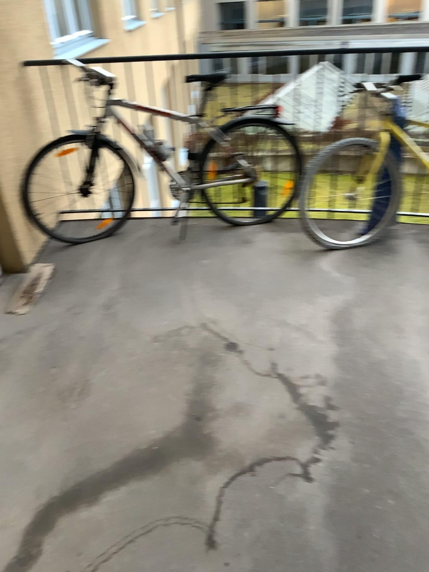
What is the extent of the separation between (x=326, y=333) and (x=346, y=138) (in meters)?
1.16

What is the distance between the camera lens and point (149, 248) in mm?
2947

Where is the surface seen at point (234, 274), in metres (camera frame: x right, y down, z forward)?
(0.12, -0.03, 2.61)

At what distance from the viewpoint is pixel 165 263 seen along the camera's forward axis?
276 centimetres

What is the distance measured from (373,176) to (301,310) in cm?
99

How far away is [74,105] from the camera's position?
11.2 feet

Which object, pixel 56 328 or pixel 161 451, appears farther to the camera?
pixel 56 328

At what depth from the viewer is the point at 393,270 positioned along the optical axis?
2561mm

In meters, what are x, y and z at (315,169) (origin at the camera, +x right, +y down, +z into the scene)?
(0.56, -0.61, 2.63)

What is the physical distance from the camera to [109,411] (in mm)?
1815

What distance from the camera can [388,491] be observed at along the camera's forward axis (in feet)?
4.78

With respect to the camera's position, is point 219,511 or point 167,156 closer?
point 219,511

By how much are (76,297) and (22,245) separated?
52 centimetres

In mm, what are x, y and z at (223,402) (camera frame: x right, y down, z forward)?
(38, 470, 1821)

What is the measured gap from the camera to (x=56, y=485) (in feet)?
5.09

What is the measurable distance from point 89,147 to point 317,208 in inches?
57.2

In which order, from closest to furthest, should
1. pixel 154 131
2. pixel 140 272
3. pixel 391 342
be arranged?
pixel 391 342
pixel 140 272
pixel 154 131

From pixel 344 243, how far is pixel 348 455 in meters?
1.51

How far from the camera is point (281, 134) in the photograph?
2941 millimetres

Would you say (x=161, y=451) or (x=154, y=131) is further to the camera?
(x=154, y=131)

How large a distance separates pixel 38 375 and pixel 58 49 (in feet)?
7.65

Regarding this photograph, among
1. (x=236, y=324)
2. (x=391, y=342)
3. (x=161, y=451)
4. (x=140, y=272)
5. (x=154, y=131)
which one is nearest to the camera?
(x=161, y=451)

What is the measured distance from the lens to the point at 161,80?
2961 millimetres
